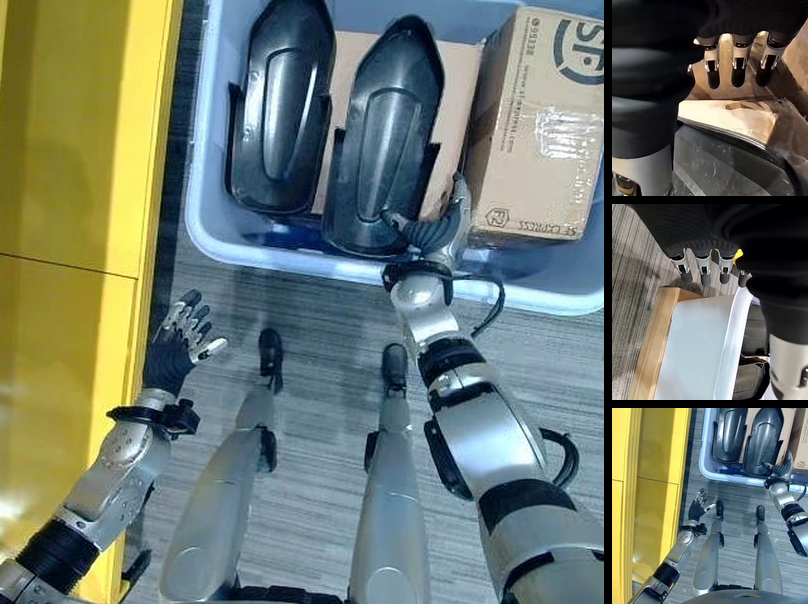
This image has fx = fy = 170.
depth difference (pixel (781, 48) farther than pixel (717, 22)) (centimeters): 4
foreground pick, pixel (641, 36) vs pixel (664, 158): pixel (641, 36)
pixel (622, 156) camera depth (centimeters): 7
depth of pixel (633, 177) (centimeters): 8
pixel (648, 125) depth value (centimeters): 6
